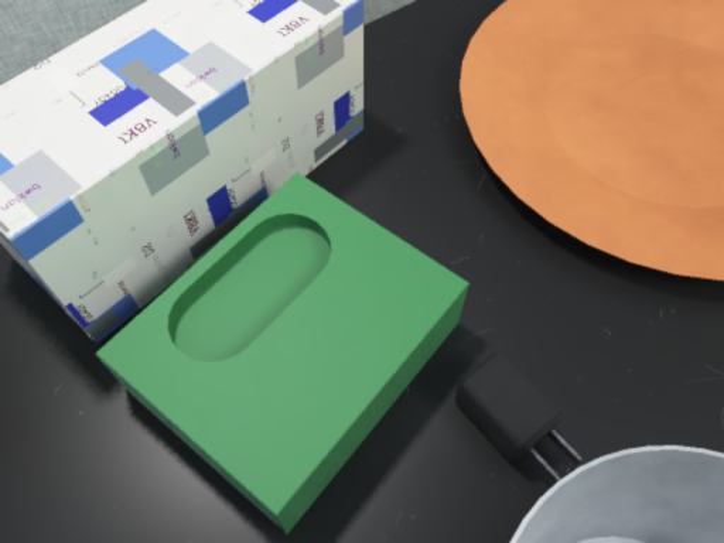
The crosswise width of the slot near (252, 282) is 0.040 metres.
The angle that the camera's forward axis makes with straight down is 32 deg.
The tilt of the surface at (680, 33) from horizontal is 15 deg.
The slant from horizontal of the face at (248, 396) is 0 deg.
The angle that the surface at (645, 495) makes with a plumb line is 14 deg.
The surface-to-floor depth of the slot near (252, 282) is 0.009 metres.
